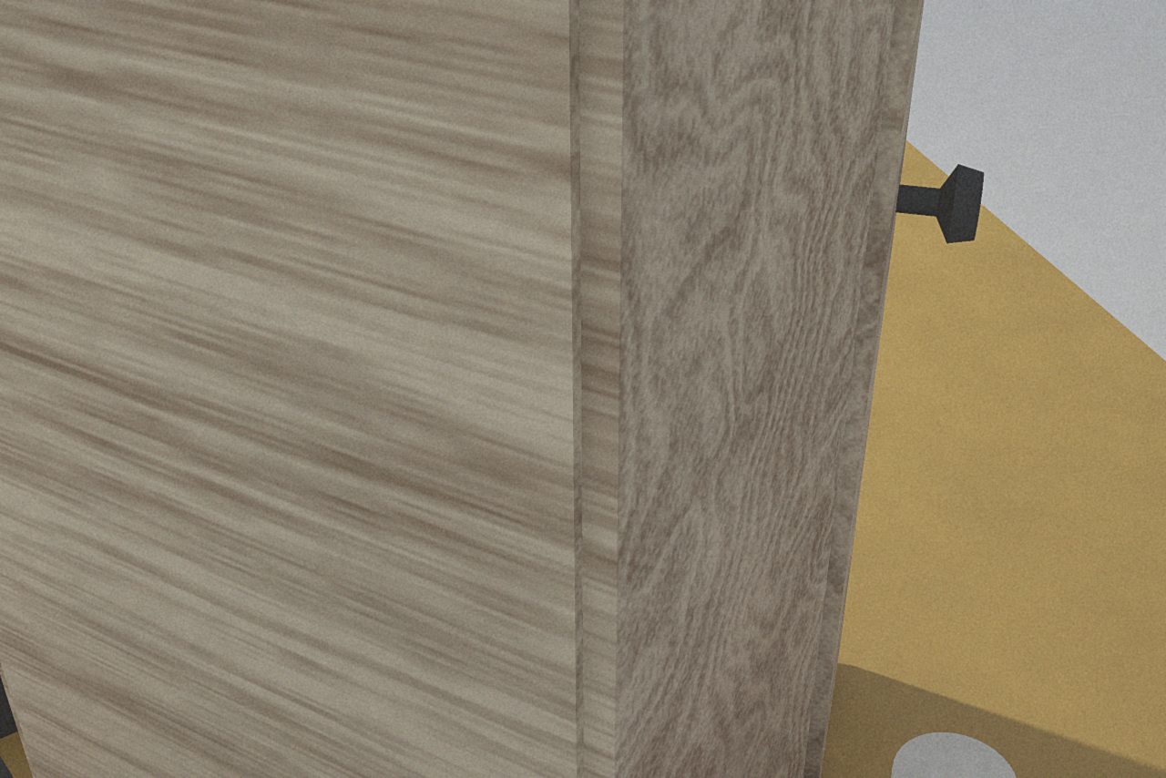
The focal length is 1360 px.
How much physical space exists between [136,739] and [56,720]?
0.042 m

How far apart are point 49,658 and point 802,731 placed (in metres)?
0.264

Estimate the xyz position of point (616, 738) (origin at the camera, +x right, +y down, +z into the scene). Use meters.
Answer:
(0.008, 0.083, 0.323)

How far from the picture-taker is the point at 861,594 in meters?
0.678

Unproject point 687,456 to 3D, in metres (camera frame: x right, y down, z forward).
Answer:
(0.024, 0.016, 0.315)

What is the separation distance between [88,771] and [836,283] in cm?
30.3

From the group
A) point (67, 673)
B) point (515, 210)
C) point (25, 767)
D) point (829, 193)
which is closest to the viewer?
point (515, 210)

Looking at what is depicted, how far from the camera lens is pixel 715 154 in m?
0.281

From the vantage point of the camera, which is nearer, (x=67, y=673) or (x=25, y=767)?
(x=67, y=673)

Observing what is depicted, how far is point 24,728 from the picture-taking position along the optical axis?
0.479 metres

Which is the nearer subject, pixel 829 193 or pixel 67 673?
pixel 829 193

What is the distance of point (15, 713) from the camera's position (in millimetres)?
486

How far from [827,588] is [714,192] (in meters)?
0.228

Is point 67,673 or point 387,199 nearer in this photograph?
point 387,199

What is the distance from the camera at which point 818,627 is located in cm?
47.8

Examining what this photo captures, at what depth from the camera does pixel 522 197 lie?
0.255m

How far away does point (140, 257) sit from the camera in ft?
1.051

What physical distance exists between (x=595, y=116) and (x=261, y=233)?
91mm

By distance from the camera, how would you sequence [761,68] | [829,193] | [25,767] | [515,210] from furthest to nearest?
[25,767] > [829,193] > [761,68] > [515,210]

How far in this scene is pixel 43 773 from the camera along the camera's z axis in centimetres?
48.9

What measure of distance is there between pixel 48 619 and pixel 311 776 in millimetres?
105

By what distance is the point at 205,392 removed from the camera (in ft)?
1.092

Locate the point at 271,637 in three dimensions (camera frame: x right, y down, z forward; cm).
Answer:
(-8.5, 6.7, 37.0)
